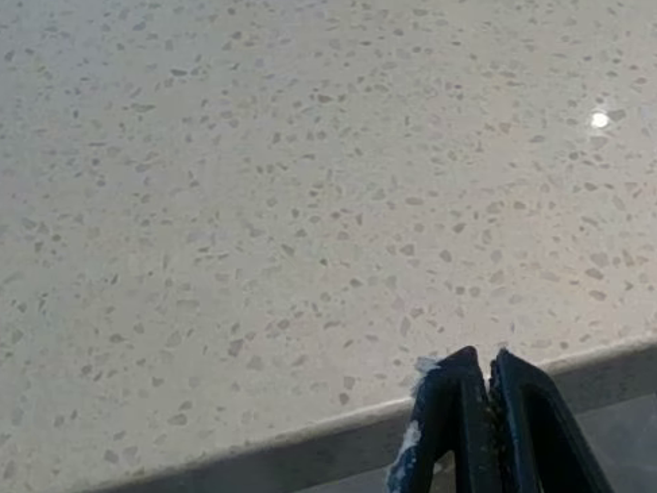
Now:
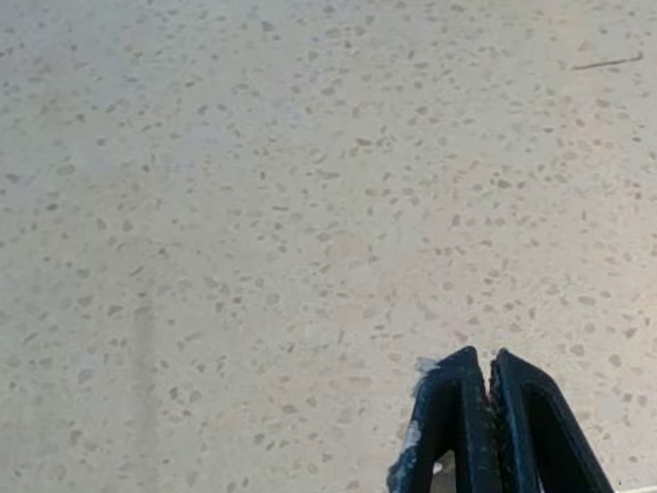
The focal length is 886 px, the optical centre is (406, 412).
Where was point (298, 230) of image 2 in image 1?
[115, 163]
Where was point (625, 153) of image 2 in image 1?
[444, 57]
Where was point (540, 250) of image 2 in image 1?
[364, 158]
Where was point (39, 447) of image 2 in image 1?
out of view
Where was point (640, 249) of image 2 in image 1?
[464, 147]
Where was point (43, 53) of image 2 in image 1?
out of view
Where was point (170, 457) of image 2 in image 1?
out of view
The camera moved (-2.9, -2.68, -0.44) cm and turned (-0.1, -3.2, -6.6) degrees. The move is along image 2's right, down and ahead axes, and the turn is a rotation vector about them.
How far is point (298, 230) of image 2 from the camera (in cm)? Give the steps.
In image 1: (115, 163)
Lens distortion: small
With the camera's turn undone = (115, 163) rotated by (0.1, 3.2, 6.6) degrees = (199, 137)
Shift in x = 199 - 298 = -99 px
Pixels from centre = 199 - 406 = -207 px
Depth = (focal length * move right - pixels from centre * move ahead) / shift = (886 * (-2.9) - (-207) * (-0.44)) / (-99) = (-2569.4 - 91.08) / (-99) = -2660.48 / (-99) = 26.9 cm
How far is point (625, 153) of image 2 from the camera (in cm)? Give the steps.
In image 1: (444, 57)
Lens distortion: small
With the camera's turn undone = (444, 57) rotated by (0.1, 3.2, 6.6) degrees = (535, 63)
Shift in x = 535 - 625 = -90 px
Pixels from centre = 535 - 406 = 129 px
Depth = (focal length * move right - pixels from centre * move ahead) / shift = (886 * (-2.9) - 129 * (-0.44)) / (-90) = (-2569.4 - (-56.76)) / (-90) = -2512.64 / (-90) = 27.9 cm
